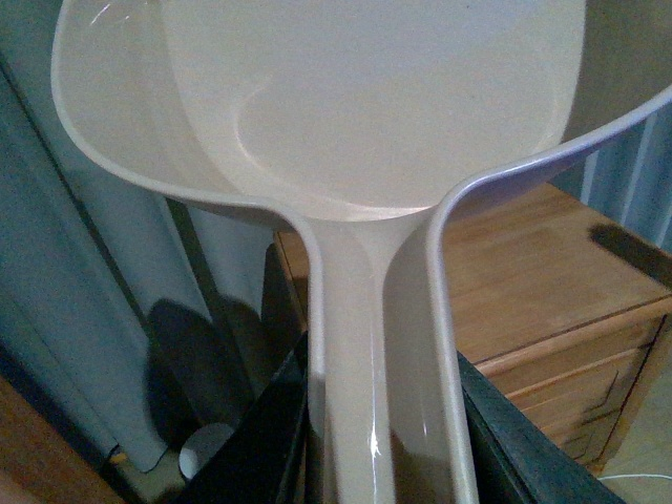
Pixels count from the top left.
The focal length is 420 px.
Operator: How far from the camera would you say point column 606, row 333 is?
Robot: 18.9 inches
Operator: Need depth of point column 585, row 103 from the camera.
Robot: 6.1 inches
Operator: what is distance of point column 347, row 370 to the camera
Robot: 3.4 inches
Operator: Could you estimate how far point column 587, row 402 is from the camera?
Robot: 23.4 inches
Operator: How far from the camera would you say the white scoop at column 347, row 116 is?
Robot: 7.1 inches
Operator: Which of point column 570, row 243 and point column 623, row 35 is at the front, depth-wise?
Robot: point column 623, row 35
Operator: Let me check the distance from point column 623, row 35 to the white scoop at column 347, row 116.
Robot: 4.1 inches
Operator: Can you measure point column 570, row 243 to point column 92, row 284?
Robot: 29.8 inches
